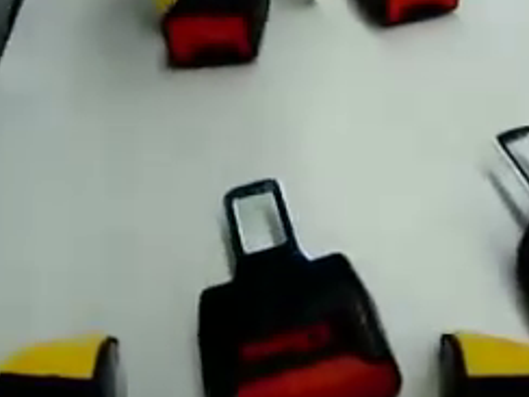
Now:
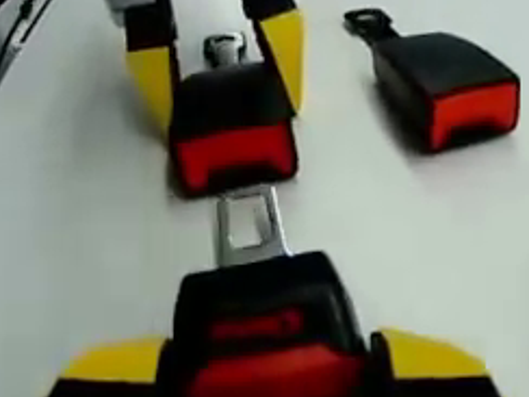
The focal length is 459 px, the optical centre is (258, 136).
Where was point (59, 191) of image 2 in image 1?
[91, 80]
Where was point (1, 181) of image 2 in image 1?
[35, 82]
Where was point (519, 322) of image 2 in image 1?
[462, 132]
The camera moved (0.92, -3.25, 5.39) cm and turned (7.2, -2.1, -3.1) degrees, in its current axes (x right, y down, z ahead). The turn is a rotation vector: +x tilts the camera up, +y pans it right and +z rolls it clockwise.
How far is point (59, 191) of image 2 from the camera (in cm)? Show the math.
Same point in image 1: (91, 80)
Lens distortion: too large to triangulate
Estimated depth ≈ 20.7 cm
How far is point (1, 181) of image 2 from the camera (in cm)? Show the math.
Same point in image 1: (35, 82)
Lens distortion: too large to triangulate
Estimated depth ≈ 22.3 cm
